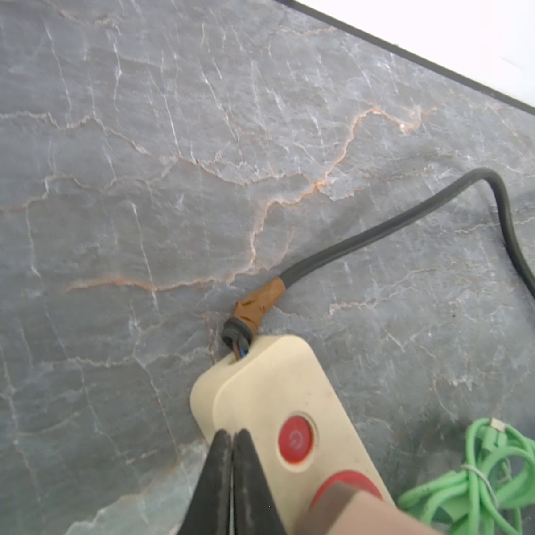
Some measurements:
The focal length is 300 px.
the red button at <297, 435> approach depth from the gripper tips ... 6 millimeters.
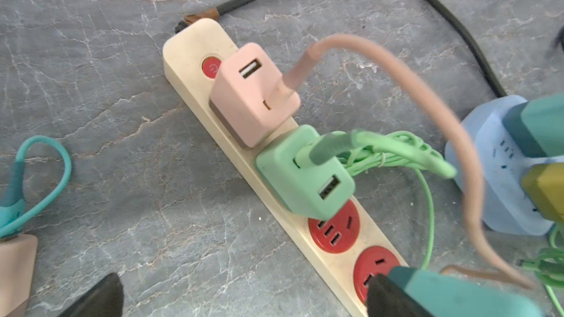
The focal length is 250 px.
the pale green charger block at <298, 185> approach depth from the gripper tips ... 34 millimeters.
